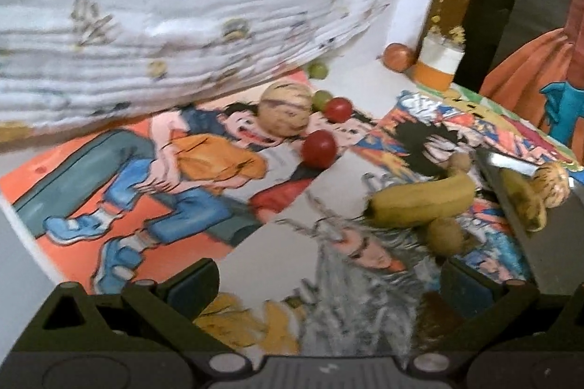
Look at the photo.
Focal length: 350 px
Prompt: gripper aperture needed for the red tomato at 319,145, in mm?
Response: 28

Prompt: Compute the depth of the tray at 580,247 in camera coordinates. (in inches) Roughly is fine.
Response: 12

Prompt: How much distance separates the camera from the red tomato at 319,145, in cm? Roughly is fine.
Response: 28

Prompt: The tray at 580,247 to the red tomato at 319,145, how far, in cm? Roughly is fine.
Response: 30

